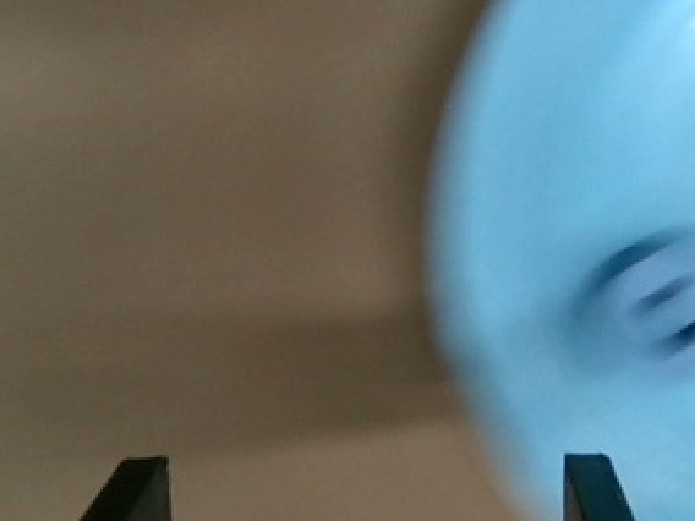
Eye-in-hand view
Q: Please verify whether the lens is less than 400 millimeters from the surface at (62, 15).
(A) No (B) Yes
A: B
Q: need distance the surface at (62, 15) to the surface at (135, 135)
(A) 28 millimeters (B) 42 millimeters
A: A
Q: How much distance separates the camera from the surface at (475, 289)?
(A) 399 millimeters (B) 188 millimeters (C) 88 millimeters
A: B
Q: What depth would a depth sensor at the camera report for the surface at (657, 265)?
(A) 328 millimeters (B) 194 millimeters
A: B
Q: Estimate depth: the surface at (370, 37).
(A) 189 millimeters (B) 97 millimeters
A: A
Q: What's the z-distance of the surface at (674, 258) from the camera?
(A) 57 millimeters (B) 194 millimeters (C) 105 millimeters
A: B
